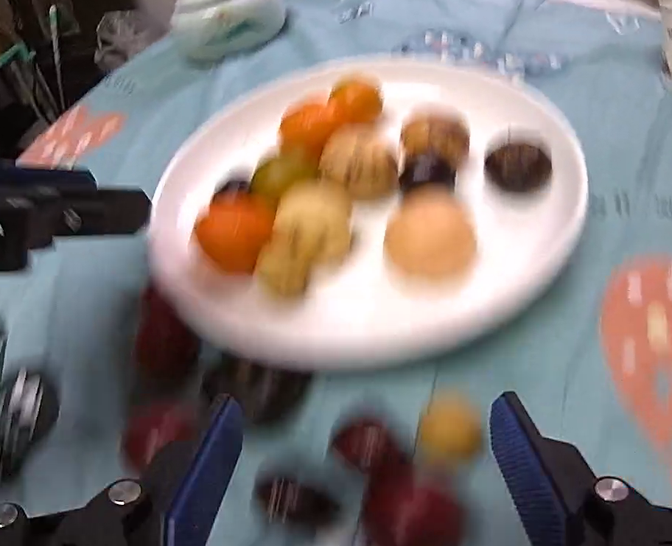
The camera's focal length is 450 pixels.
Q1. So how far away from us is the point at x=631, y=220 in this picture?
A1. About 8.8 inches.

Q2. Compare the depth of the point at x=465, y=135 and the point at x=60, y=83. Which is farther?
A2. The point at x=60, y=83.

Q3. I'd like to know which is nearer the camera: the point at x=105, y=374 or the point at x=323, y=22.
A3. The point at x=105, y=374.

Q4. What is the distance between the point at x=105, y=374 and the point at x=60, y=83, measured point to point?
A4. About 68.5 inches.

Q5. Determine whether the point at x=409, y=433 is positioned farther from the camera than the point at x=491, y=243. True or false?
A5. False.

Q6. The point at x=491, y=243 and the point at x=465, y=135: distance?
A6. About 2.6 inches.

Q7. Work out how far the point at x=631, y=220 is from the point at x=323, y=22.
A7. About 16.0 inches.

